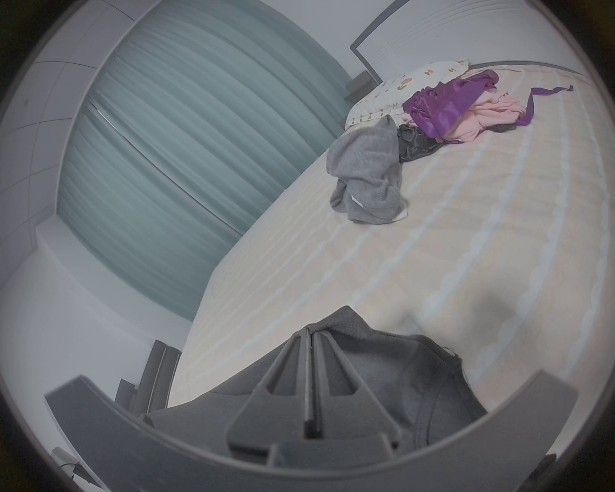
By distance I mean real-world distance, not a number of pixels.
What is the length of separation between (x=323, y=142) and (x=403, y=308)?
1.475 m

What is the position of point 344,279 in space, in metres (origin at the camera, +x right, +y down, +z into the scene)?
(0.058, 0.052, 0.251)

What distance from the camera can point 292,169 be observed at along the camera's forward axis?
133.5 cm

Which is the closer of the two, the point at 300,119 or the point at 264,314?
the point at 264,314

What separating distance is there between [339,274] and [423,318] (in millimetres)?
145

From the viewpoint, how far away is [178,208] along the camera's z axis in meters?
1.266

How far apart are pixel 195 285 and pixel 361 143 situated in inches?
83.54

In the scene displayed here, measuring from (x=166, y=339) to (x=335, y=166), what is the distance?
2598 millimetres

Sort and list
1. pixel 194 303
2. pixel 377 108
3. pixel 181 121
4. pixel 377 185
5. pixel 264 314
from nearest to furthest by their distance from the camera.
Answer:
1. pixel 377 185
2. pixel 264 314
3. pixel 377 108
4. pixel 181 121
5. pixel 194 303

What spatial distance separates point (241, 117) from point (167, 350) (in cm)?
259.1

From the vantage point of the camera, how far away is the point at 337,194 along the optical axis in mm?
383

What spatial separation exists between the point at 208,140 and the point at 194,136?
0.130m

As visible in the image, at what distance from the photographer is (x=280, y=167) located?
51.47 inches

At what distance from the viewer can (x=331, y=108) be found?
3.857 ft

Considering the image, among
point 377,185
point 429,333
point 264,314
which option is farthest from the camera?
point 264,314

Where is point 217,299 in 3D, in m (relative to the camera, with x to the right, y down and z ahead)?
(-0.423, 0.253, 0.705)

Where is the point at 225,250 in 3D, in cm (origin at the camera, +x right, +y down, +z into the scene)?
(-80.8, 4.2, 155.5)

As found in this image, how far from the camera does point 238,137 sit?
1122 millimetres

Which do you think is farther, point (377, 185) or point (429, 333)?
point (377, 185)

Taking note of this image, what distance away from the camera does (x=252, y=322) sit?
362 millimetres

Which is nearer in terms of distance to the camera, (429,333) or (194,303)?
(429,333)

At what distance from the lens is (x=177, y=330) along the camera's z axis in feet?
5.813

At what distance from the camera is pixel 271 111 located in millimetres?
1077
